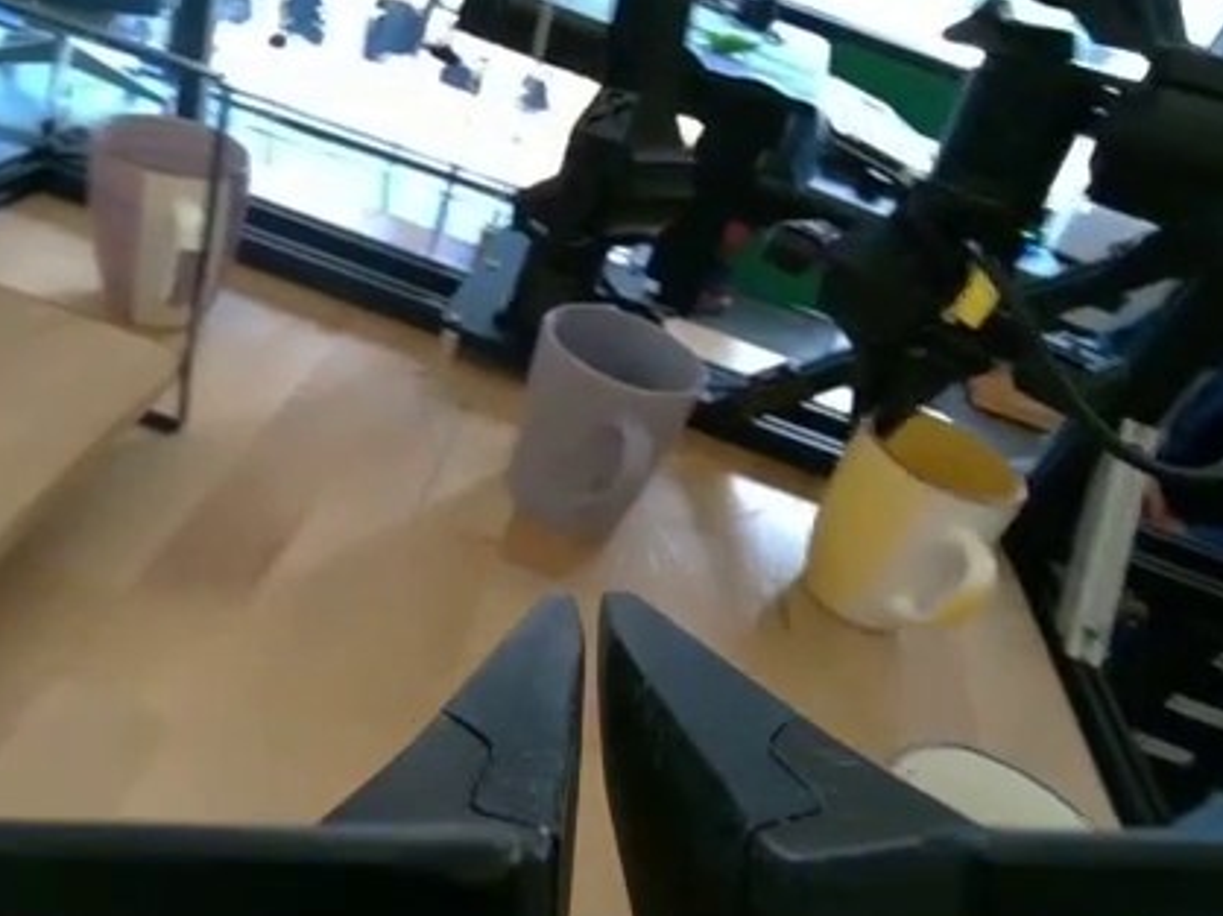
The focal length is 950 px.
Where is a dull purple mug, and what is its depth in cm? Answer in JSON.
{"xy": [612, 384], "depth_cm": 45.0}
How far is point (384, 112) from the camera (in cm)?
306.9
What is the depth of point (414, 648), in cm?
41.6
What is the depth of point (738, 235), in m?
1.049
